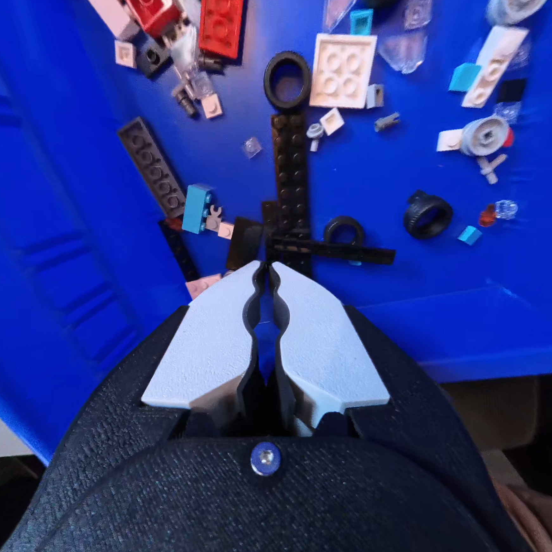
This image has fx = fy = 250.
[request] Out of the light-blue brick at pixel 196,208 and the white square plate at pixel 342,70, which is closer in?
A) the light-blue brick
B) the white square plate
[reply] B) the white square plate
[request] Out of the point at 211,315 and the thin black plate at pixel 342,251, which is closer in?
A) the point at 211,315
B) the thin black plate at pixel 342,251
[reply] A) the point at 211,315
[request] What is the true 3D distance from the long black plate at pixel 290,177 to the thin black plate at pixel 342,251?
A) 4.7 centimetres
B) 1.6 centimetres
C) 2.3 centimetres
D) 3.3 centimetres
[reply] A) 4.7 centimetres
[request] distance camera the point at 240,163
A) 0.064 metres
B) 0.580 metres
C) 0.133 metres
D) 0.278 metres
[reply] C) 0.133 metres
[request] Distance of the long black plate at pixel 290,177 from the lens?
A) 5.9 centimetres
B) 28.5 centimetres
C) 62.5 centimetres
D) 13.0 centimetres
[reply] D) 13.0 centimetres
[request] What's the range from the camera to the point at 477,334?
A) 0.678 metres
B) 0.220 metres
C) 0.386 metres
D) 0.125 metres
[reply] D) 0.125 metres
